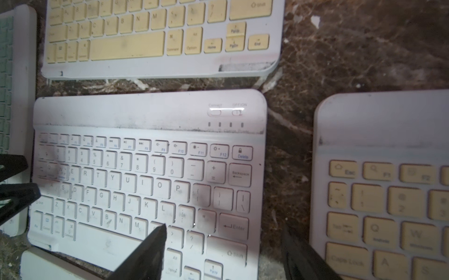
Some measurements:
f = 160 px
### Estimate the gripper-frame move that brings the fingertips to the yellow keypad located at 379,171. I need it in inches. Round it.
3 inches right, 1 inch up and 0 inches forward from the fingertips.

